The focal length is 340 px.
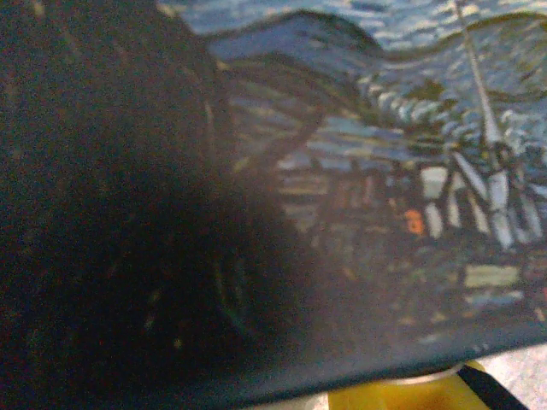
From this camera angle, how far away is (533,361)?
0.431ft

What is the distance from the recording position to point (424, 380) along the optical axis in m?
0.06
